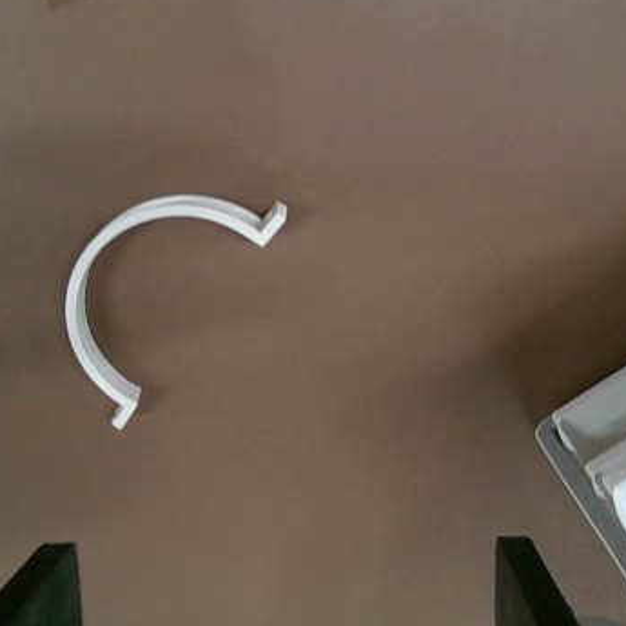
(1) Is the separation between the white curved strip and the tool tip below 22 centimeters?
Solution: No
